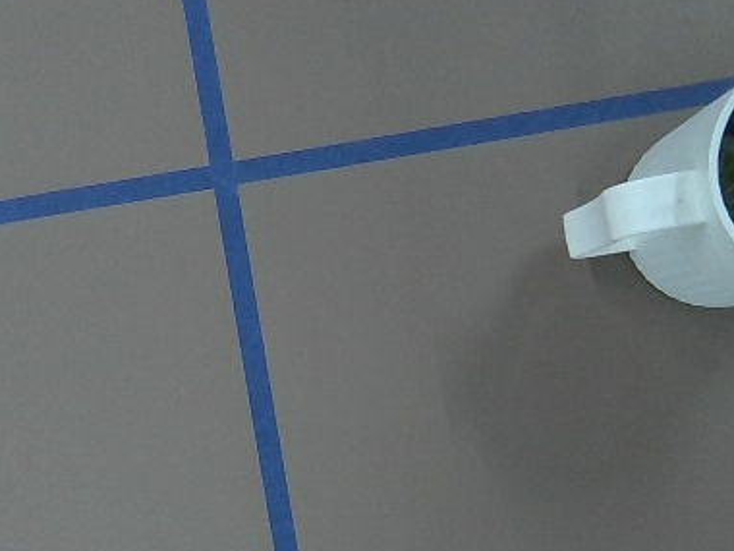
Query: Where along the depth axis is the cup @ (694, 256), counting from the camera?
Result: 32.9 cm
Query: What's the depth of the surface at (593, 493) in this frame?
Result: 38.0 cm
Query: Give the 3D distance separating the surface at (377, 524) and the cup @ (694, 256).
Result: 16.4 cm
Query: Find the distance between the surface at (653, 70) and the camera.
Result: 39.8 cm
